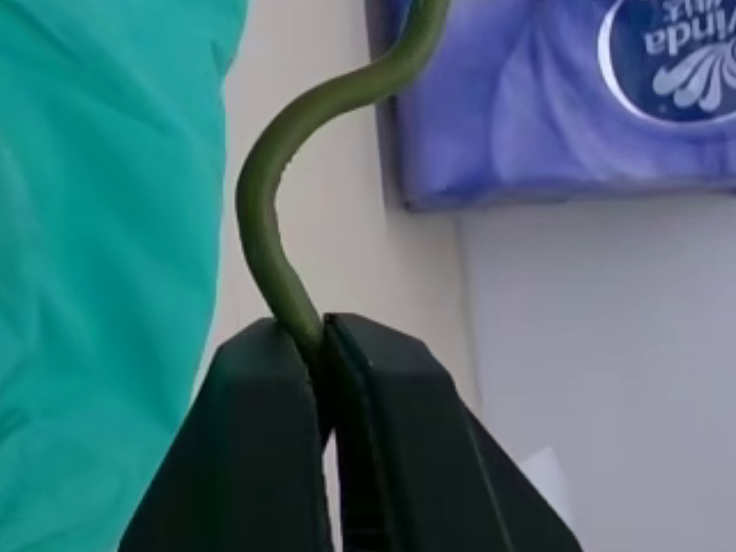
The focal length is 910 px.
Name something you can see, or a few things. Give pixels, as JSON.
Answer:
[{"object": "wire", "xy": [284, 272]}]

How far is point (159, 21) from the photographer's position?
1.006 ft

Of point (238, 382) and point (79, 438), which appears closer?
point (238, 382)

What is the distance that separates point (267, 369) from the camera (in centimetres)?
8.2

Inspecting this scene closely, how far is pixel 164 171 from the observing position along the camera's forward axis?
287 millimetres

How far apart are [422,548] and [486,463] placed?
0.013 m

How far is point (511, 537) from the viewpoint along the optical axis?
70mm

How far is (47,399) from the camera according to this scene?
0.755 ft

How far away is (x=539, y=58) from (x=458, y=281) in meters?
0.222

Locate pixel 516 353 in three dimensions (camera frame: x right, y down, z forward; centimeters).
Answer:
(11.3, 6.0, 73.7)

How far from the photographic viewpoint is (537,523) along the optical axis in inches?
2.87

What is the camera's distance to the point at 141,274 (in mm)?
272

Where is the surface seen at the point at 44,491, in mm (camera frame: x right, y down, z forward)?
(-80, 54, 218)

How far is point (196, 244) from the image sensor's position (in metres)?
0.295

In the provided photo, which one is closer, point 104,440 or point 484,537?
point 484,537

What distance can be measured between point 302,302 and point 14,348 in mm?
149

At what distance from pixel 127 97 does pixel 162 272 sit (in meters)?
0.056

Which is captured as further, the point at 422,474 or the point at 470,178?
the point at 470,178
